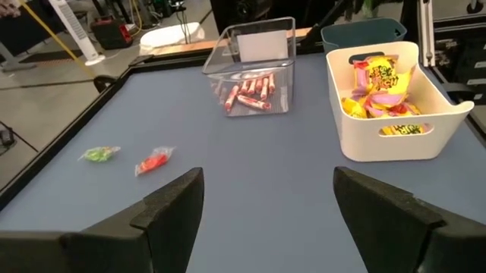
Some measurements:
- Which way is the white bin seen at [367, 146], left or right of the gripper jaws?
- right
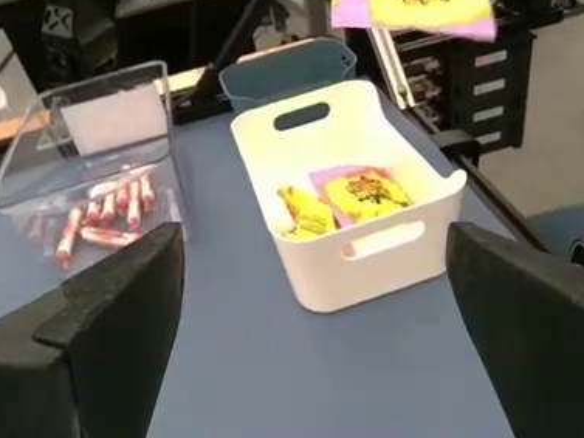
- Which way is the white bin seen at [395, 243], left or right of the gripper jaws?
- right
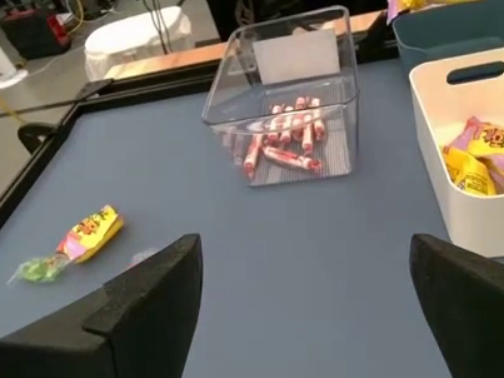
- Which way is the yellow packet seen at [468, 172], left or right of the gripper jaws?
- right
